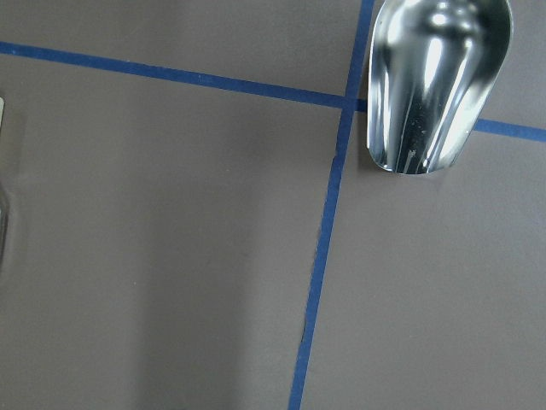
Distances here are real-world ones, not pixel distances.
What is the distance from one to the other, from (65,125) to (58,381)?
22.2cm

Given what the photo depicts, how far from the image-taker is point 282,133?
1.079 ft

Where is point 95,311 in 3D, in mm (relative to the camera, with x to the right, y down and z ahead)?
(-154, 93, 340)

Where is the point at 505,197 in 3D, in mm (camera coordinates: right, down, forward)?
(190, -5, 323)

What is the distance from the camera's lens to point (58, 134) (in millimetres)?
337

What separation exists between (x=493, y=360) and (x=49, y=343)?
1.244 ft

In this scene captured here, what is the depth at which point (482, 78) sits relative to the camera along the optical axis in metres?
0.290

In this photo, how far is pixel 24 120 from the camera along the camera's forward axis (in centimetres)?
33.7

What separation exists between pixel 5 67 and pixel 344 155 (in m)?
0.299

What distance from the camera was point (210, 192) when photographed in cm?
33.3

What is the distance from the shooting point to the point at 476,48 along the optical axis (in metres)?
0.288

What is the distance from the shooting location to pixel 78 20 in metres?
0.333

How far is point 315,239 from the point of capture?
331mm

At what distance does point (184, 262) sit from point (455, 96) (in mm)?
253

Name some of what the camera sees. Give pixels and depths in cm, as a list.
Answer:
- metal scoop (435,81): 29.6 cm
